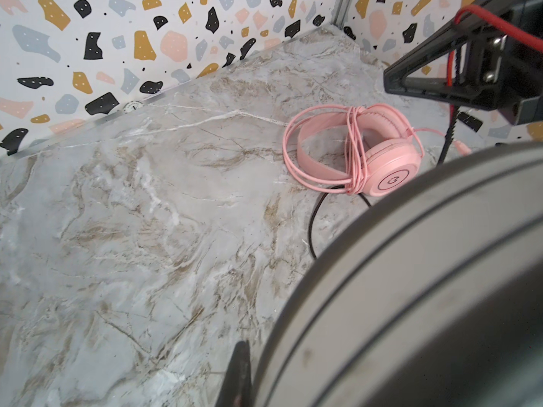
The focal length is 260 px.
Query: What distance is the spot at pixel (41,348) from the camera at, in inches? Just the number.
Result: 11.8
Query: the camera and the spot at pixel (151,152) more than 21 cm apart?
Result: Yes.
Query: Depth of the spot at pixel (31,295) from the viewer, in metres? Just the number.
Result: 0.324
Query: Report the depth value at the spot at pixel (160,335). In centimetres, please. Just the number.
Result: 32.5
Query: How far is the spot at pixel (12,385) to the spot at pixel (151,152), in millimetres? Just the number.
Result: 342
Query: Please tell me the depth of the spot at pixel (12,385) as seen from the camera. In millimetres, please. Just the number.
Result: 280
